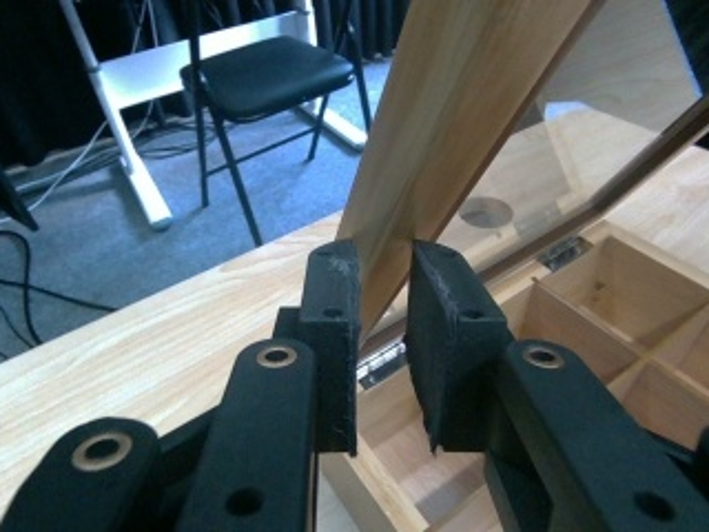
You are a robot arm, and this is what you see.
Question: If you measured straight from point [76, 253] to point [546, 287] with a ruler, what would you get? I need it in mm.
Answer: About 1470 mm.

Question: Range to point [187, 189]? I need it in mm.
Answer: About 1616 mm.

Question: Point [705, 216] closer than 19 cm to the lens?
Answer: No.

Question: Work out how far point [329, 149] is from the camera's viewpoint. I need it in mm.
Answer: About 1747 mm.

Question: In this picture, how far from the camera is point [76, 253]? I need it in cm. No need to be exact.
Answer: About 140 cm.

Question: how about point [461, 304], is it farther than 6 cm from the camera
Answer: Yes.

